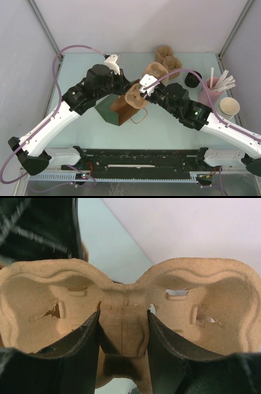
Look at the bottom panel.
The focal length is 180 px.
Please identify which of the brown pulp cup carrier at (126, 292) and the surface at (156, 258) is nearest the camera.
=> The brown pulp cup carrier at (126, 292)
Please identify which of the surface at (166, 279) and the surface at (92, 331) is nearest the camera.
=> The surface at (92, 331)
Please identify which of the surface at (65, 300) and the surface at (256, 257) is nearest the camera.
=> The surface at (65, 300)
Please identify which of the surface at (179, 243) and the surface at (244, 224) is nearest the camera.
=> The surface at (244, 224)
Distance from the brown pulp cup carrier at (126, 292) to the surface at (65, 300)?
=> Around 7.5 centimetres
